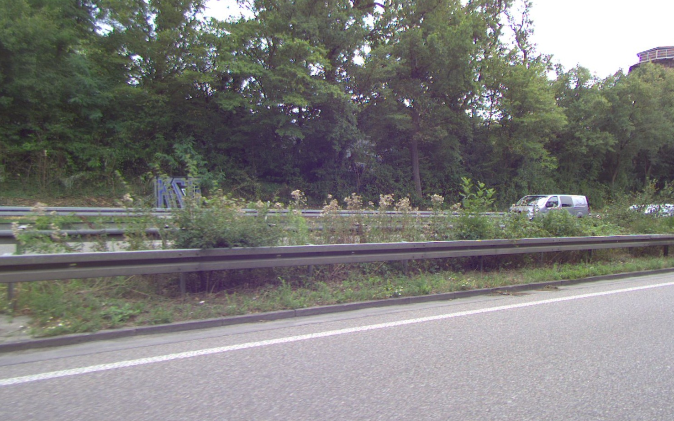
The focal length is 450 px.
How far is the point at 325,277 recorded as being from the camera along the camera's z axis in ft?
24.4

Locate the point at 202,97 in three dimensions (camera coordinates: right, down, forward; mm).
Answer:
(-7413, -5971, 24683)

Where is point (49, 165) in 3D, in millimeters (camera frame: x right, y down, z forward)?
(-12872, -1952, 20126)

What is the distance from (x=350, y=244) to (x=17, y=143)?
18.3 m

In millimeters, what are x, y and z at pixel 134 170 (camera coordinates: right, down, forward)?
(-10385, -1955, 23072)

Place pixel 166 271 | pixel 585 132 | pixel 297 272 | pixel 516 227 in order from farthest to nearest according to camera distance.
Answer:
1. pixel 585 132
2. pixel 516 227
3. pixel 297 272
4. pixel 166 271

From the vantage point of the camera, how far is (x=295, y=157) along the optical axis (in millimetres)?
26008

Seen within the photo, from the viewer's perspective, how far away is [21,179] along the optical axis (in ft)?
64.2

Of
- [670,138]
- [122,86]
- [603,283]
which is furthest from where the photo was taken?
[670,138]

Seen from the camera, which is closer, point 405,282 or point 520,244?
point 405,282

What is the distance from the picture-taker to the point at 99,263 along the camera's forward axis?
18.0 feet

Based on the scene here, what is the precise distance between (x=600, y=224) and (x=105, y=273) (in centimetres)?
1210

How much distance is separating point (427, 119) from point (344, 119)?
1168 centimetres

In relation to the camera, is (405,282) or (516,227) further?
(516,227)

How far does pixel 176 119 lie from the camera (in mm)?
24759

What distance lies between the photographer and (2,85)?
19156 mm

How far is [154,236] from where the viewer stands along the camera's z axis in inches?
252

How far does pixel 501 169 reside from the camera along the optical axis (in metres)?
34.3

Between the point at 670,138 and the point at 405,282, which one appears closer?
the point at 405,282

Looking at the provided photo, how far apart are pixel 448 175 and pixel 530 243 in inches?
918

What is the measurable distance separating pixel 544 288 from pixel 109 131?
78.0 ft

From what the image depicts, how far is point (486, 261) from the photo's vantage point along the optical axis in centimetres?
974

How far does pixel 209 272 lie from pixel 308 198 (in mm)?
19551
